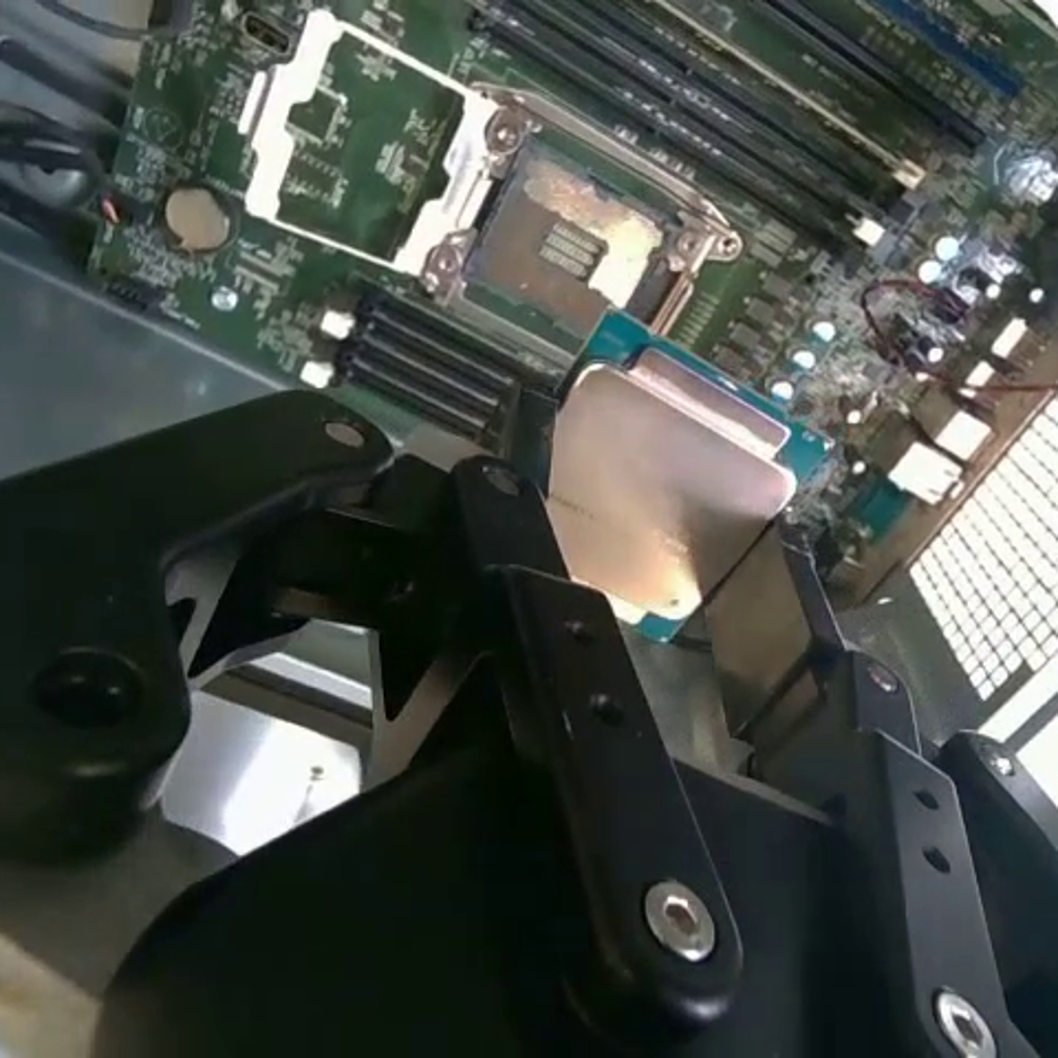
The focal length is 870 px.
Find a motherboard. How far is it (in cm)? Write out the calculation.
Location: (395, 199)
Edges: (93, 254), (1026, 254)
Span in the image = 1026 - 93 = 933 px
Actual span ≈ 32.5 cm
Distance = focal length * actual span / span in the image = 870 * 32.5 / 933 = 30.3 cm
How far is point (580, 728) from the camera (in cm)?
7.4
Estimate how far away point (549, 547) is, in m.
0.10
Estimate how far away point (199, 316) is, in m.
0.31
